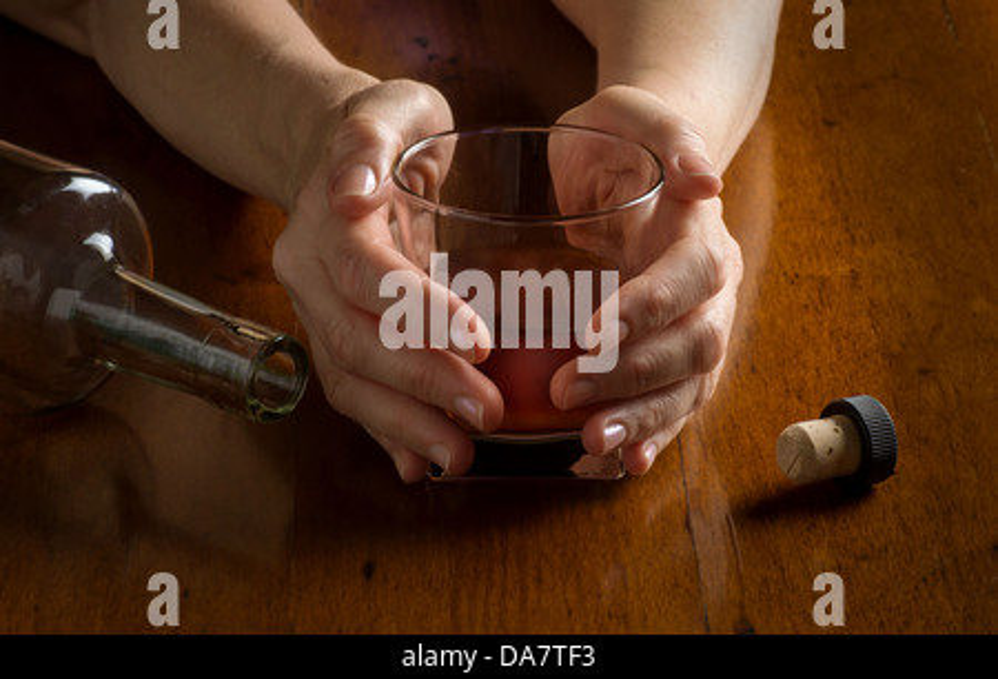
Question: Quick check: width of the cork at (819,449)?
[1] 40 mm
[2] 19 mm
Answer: [2]

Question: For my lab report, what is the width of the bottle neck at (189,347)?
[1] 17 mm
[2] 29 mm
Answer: [2]

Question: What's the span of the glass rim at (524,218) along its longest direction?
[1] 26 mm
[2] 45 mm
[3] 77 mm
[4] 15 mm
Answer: [3]

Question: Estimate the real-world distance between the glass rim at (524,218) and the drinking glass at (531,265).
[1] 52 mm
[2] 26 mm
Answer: [2]

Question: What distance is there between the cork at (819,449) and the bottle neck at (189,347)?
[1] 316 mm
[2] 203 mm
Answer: [2]

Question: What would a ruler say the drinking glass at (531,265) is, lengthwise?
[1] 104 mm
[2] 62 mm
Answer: [1]

